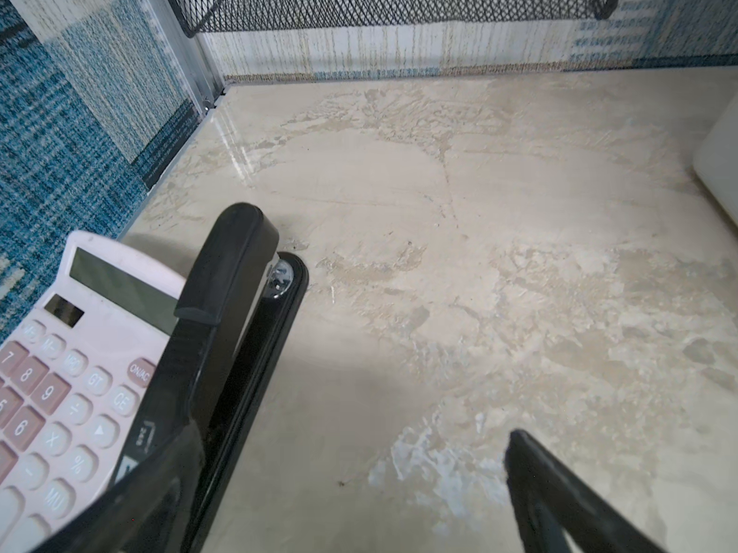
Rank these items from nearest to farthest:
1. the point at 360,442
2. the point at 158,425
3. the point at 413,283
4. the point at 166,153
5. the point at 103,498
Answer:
the point at 103,498
the point at 158,425
the point at 360,442
the point at 413,283
the point at 166,153

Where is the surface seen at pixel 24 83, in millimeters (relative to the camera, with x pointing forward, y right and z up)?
(229, -273, 144)

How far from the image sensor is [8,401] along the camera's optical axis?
0.518 feet

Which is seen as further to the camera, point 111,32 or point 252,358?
point 111,32

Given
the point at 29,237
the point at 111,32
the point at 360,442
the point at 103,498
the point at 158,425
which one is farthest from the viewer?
the point at 111,32

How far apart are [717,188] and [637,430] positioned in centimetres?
16.6

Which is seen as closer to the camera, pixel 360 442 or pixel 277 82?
pixel 360 442

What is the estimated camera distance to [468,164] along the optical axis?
258mm

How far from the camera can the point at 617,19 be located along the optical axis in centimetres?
32.5

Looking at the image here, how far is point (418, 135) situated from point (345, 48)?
0.16m

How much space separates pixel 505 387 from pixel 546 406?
1.8 centimetres

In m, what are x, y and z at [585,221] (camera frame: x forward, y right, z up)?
(0.215, 0.143, 0.034)

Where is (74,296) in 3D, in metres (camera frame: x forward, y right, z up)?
(0.182, -0.179, -0.011)

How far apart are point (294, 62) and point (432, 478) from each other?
417mm

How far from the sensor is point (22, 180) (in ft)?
0.77

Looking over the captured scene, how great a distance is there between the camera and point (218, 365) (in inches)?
5.65

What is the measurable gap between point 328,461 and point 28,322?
196mm

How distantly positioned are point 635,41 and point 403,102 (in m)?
0.25

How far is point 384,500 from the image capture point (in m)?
0.14

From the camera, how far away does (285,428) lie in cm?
15.7

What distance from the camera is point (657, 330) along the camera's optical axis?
0.17 meters

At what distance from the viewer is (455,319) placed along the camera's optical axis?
0.18 metres

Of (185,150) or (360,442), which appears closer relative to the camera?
(360,442)
